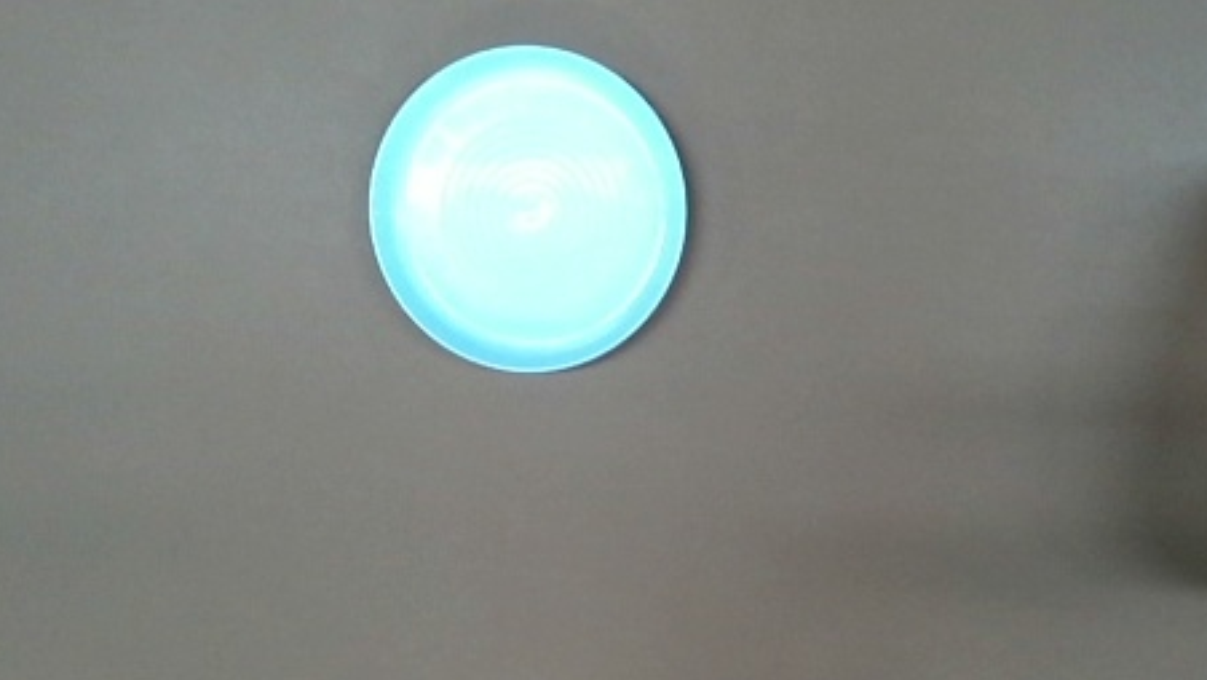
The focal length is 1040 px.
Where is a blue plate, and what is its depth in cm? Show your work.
Location: (528, 186)
Edge pixels: (528, 46), (528, 370)
Apparent size = 370 − 46 = 324 px
Real size ≈ 18.4 cm
Depth = focal length × real size / apparent size = 1040 × 18.4 / 324 = 59.1 cm
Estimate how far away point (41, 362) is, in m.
0.645
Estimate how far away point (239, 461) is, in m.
0.650
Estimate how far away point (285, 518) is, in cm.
65.5
